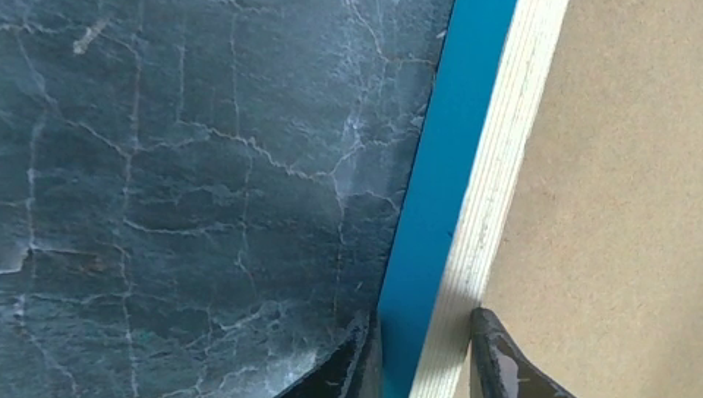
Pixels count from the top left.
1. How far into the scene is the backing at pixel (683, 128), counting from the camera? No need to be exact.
184 millimeters
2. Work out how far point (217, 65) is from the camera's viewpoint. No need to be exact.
120 millimeters
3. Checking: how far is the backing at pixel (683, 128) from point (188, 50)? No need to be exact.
146 millimeters
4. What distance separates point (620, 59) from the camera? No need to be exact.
161 millimeters
